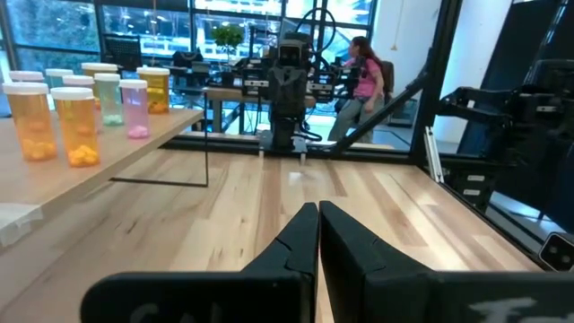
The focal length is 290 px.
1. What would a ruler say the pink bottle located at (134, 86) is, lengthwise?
The object referred to as the pink bottle located at (134, 86) is roughly 62mm long.
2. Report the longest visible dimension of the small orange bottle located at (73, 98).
In real life, the small orange bottle located at (73, 98) is about 63mm long.
